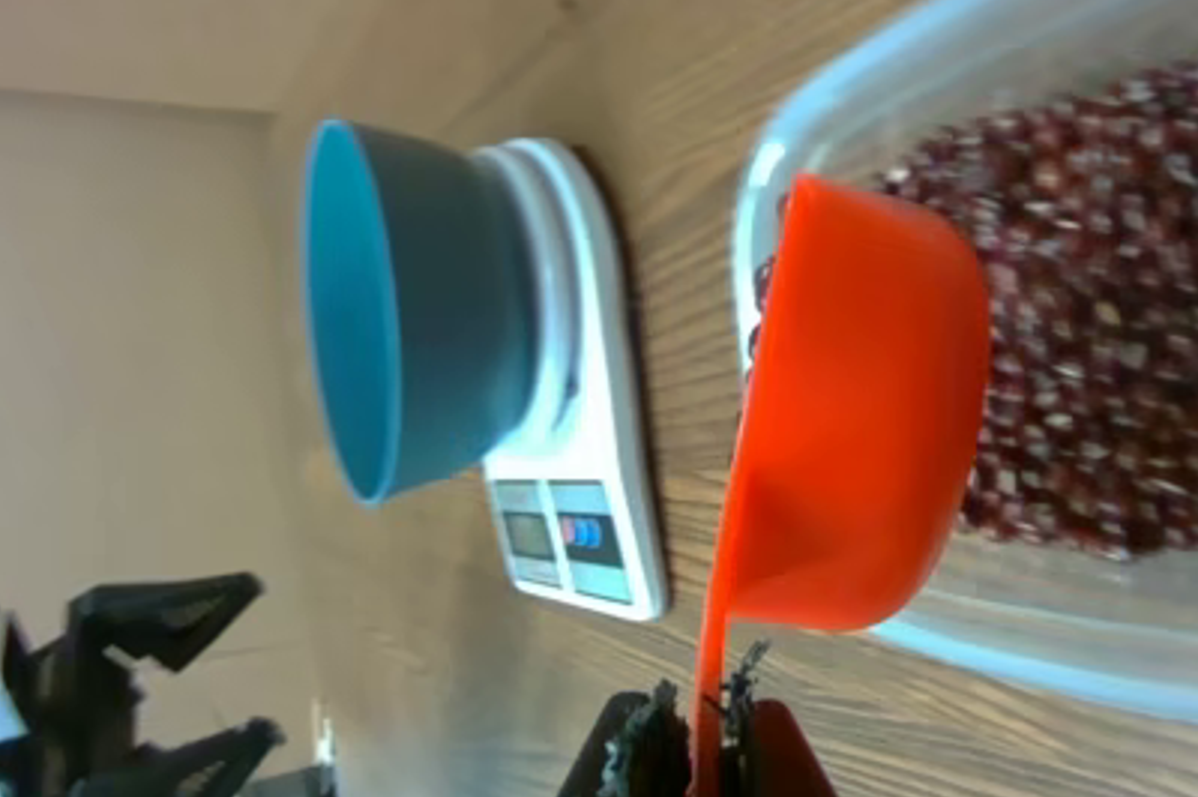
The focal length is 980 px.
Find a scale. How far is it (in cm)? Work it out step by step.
Pixel: (567, 471)
Edge pixels: (520, 139), (586, 608)
Apparent size = √((586 - 520)² + (608 - 139)²) = 474 px
Real size ≈ 21.6 cm
Distance = focal length · real size / apparent size = 980 · 21.6 / 474 = 44.7 cm
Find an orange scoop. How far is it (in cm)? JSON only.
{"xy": [861, 426], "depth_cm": 10.6}
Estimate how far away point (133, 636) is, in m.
0.50
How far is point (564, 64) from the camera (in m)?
0.45
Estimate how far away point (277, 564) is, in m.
1.14
